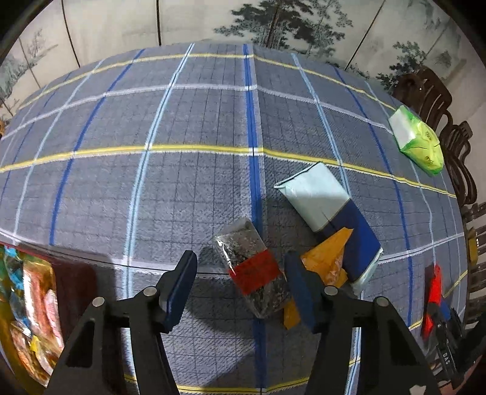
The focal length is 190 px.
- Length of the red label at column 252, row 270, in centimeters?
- 2.7 cm
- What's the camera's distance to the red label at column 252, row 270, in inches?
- 4.0 in
